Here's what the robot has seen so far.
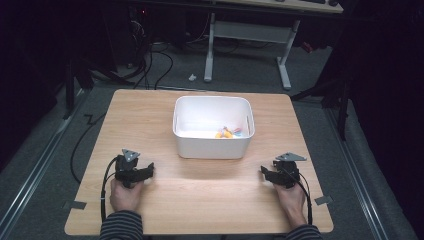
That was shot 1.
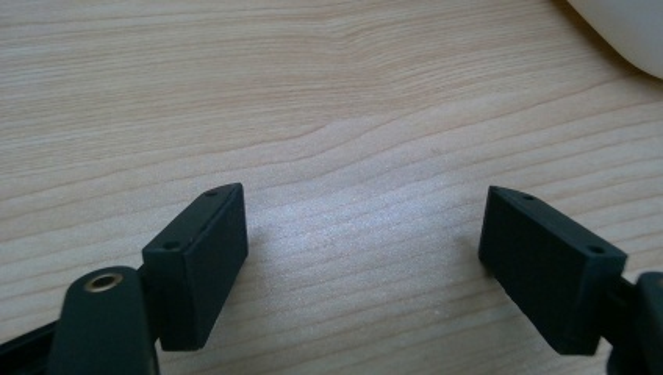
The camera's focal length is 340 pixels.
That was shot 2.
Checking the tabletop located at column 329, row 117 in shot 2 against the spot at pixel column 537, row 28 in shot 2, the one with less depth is the tabletop located at column 329, row 117 in shot 2.
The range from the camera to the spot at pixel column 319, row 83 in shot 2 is 15.8 cm.
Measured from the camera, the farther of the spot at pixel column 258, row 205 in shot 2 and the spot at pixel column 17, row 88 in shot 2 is the spot at pixel column 17, row 88 in shot 2.
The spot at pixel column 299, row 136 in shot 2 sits 14.4 cm from the camera.
